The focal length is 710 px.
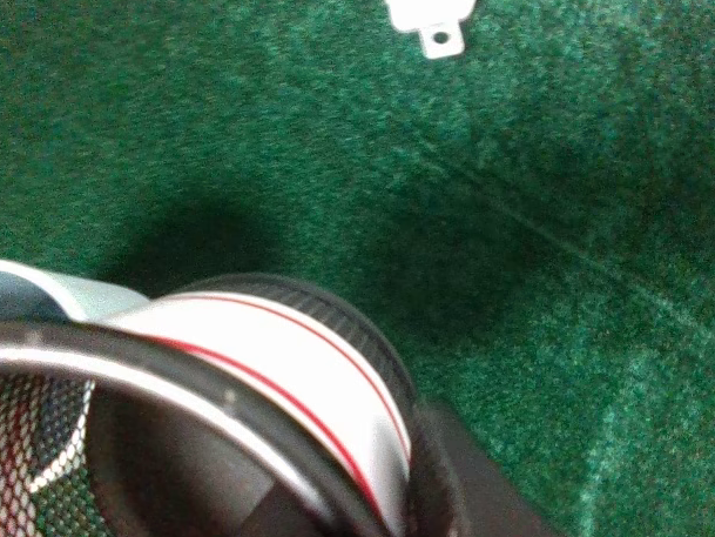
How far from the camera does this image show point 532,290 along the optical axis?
305 millimetres

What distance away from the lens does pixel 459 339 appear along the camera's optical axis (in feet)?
0.998

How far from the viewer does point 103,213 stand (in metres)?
0.313

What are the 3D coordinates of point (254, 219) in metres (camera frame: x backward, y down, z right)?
(-0.311, -0.022, -0.045)

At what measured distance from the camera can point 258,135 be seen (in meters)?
0.314

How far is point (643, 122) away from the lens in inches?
12.21

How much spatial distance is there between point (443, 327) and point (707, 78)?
157mm

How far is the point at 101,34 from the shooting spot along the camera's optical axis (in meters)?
0.320

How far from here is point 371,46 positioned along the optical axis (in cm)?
31.6

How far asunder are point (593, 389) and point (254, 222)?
0.529 ft

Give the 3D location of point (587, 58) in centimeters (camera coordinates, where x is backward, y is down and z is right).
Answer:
(-31.3, -9.1, 10.0)

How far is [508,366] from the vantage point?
0.993 ft

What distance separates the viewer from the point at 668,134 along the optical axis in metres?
0.309

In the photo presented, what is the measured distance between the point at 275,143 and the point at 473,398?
5.50 inches

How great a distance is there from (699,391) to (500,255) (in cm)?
9.9

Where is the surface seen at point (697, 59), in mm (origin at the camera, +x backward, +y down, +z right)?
(-312, -91, 147)

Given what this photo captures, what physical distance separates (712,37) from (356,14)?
155 millimetres

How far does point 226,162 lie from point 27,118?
90mm
